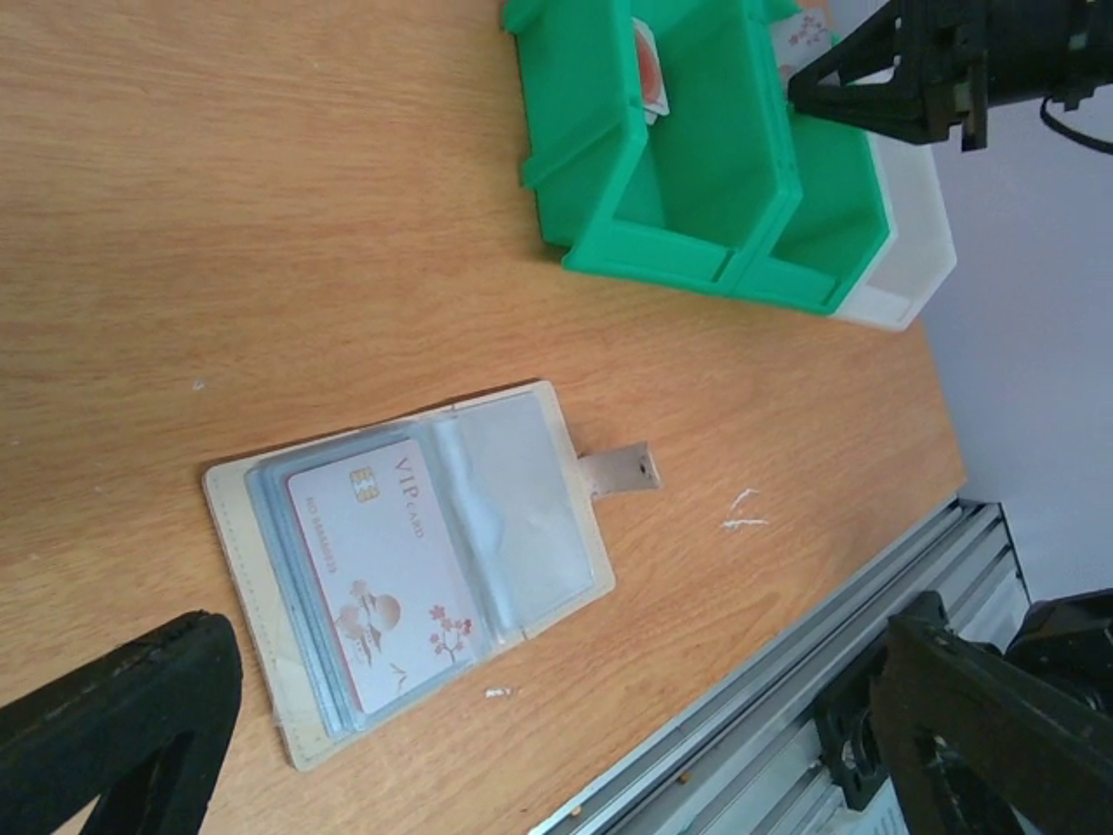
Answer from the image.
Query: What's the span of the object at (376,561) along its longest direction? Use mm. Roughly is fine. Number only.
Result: 85
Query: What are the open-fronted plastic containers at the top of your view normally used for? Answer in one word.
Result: Storage
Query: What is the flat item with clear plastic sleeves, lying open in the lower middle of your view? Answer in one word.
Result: Wallet
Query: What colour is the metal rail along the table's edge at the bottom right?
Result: Silver grey
